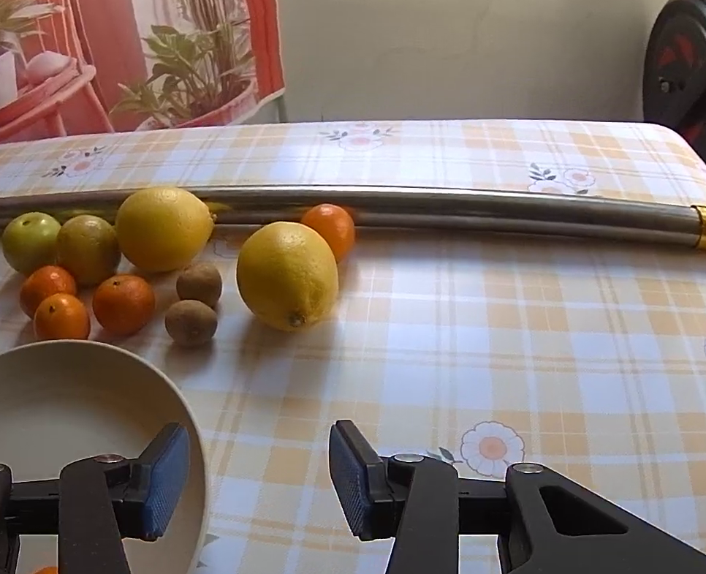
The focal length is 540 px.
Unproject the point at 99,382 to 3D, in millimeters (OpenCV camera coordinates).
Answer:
(-134, 51, 266)

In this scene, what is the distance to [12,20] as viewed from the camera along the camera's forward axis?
67.8cm

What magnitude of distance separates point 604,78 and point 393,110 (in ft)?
2.015

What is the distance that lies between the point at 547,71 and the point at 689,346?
4.150 ft

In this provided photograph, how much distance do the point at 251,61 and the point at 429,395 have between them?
3.573ft

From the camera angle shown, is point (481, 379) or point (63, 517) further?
point (481, 379)

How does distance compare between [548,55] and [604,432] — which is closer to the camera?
[604,432]

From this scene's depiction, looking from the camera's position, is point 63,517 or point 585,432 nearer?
point 63,517

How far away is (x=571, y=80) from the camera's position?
1.345 meters

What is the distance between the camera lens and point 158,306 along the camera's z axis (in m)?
0.329

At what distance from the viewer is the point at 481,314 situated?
1.025ft

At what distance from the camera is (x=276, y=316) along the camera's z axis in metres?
0.286

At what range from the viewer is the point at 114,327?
11.87 inches

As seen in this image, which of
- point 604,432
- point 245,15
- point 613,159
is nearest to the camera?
point 604,432

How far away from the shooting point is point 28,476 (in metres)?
0.234

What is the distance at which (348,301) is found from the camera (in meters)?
0.326

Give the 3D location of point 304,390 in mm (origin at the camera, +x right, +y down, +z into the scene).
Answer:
(-25, 53, 280)

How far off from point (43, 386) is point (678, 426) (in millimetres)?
348

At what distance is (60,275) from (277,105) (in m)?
1.118

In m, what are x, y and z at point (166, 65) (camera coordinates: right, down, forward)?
(-0.361, -0.451, 0.991)

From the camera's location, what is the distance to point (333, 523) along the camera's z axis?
0.224 m

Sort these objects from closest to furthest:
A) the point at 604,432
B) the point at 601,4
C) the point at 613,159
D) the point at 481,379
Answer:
the point at 604,432 < the point at 481,379 < the point at 613,159 < the point at 601,4

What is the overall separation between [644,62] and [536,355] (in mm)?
1249
